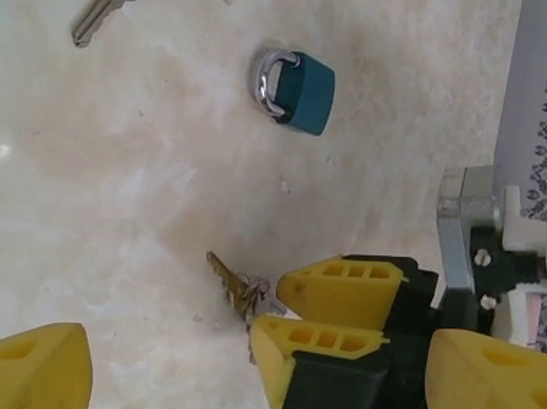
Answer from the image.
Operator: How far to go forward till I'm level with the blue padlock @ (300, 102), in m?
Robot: About 0.192 metres along the axis.
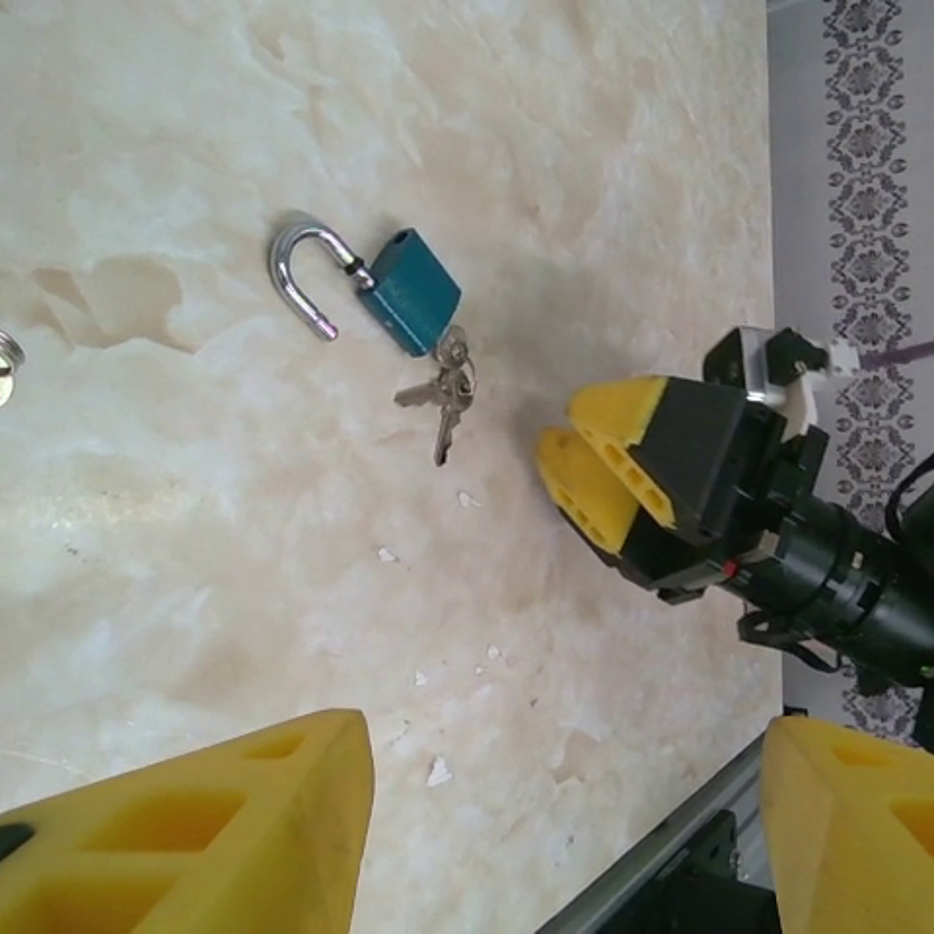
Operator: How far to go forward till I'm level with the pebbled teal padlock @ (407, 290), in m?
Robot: About 0.222 metres along the axis.
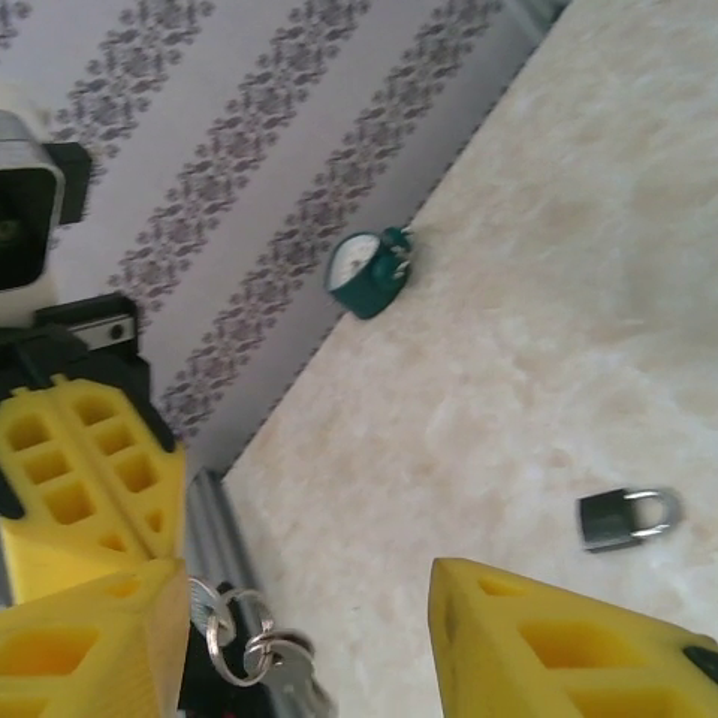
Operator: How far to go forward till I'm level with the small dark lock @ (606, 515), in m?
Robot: About 0.190 metres along the axis.
